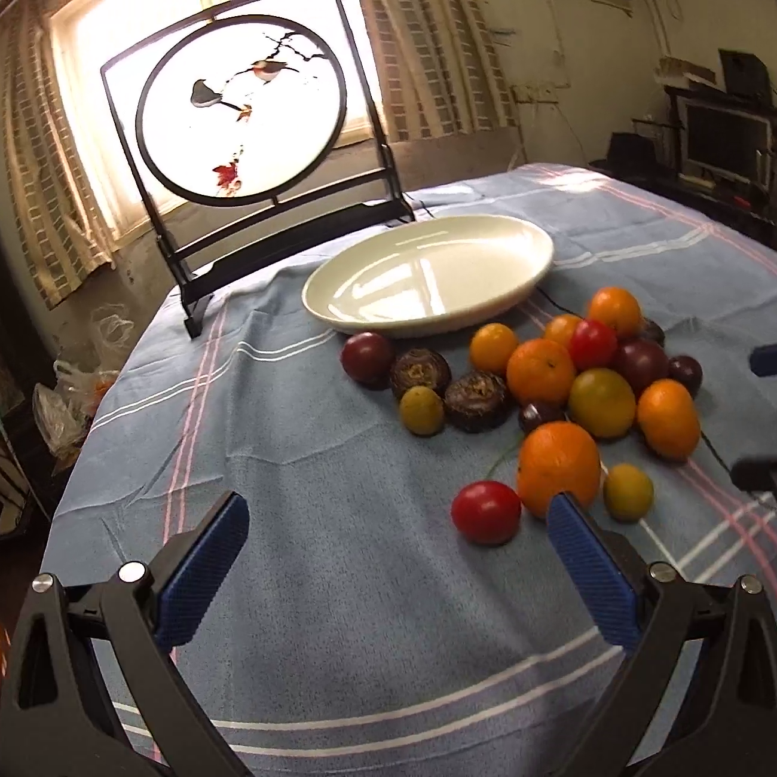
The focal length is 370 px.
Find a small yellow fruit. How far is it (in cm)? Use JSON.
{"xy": [420, 408], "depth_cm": 21.4}
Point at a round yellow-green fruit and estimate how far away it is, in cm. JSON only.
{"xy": [603, 397], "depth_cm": 17.3}
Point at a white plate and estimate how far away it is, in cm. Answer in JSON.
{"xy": [447, 274], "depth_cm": 36.6}
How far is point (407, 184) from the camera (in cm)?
110.4
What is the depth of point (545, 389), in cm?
19.5
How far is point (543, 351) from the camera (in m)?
0.202
